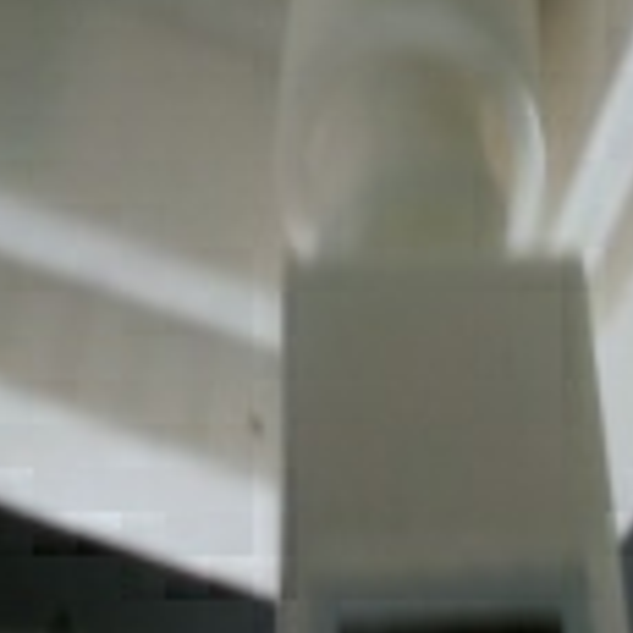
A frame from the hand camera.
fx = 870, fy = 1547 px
The camera's distance to point <118, 531> comes out to 14.8cm.
Point <371, 118> lies at roughly 9.9cm from the camera.
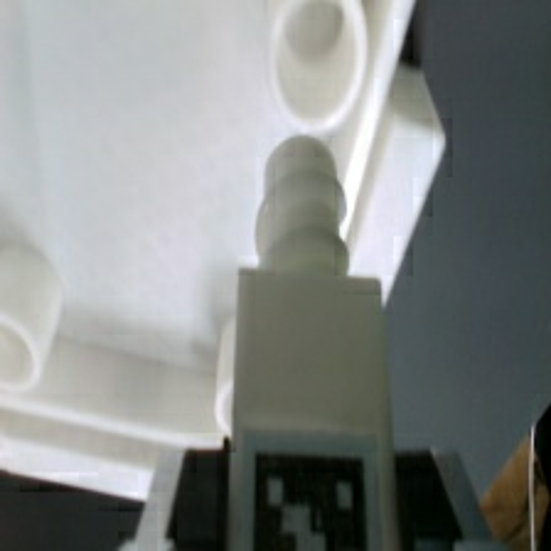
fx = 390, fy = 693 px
The camera's distance to point <119, 485> comes out to 22.4cm.
Point <97, 399> lies at roughly 20.3cm from the camera.
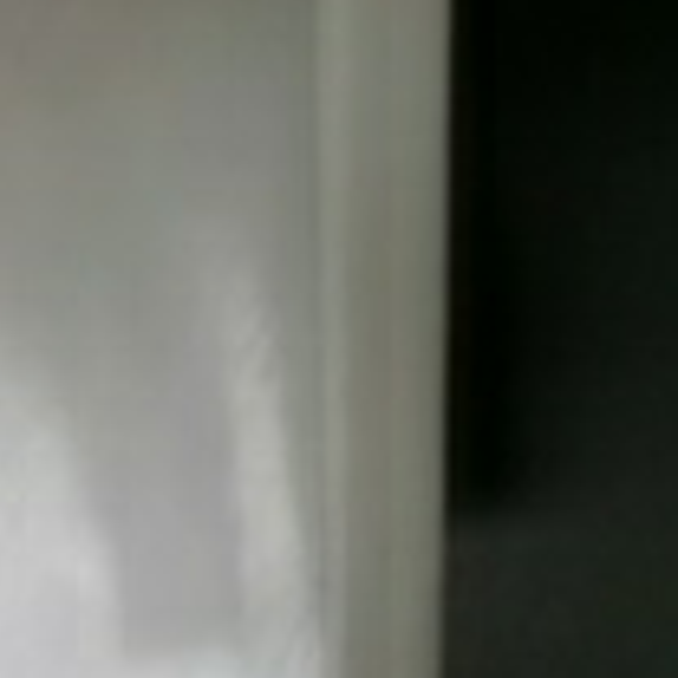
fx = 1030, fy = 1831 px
The camera's distance to point <107, 9> comes out to 8.9cm.
Point <550, 524> lies at roughly 10.5cm from the camera.
